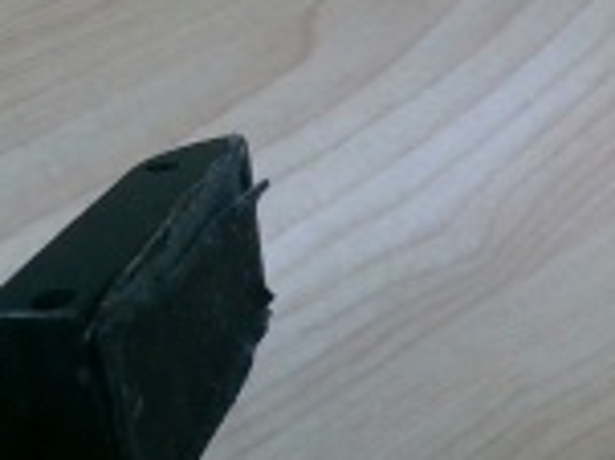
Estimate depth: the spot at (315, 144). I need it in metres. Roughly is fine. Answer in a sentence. From the lens, the spot at (315, 144) is about 0.20 m away.
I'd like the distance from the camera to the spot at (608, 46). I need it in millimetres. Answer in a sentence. The camera is separated from the spot at (608, 46) by 202 mm.
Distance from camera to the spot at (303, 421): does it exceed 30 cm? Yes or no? no
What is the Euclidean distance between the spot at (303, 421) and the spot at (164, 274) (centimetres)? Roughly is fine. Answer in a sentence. The direct distance between the spot at (303, 421) and the spot at (164, 274) works out to 9 cm.
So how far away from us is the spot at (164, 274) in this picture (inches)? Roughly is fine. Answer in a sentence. The distance between the lens and the spot at (164, 274) is 3 in.
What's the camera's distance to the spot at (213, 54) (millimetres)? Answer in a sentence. The camera is separated from the spot at (213, 54) by 210 mm.
